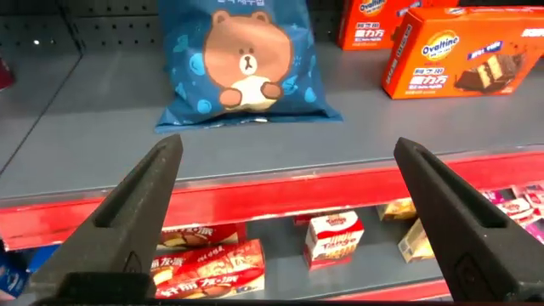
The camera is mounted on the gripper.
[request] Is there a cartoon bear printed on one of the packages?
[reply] Yes, there is.
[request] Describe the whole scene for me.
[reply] A gripper with two dark jaws is facing store-style shelves with a red front edge. The upper shelf holds a blue bag with a cartoon bear on it and orange Ovaltine boxes. Red packets and small boxes sit on the shelf below.
[request] Next: the orange boxes at pixel [463, 51] or the bear bag at pixel [246, 59], which is closer to the camera?
[reply] bear bag
[request] Depth estimate for the spot at [272, 128], please. Answer in cm. Digits only.
[reply] 31.7
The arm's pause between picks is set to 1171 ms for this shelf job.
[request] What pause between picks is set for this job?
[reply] The pause between picks is set to 1171 ms.
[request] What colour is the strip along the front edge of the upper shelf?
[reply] The strip along the shelf's front edge is red.
[request] What is the distance between the camera and the spot at [246, 157] in cm? Digits only.
[reply] 28.1
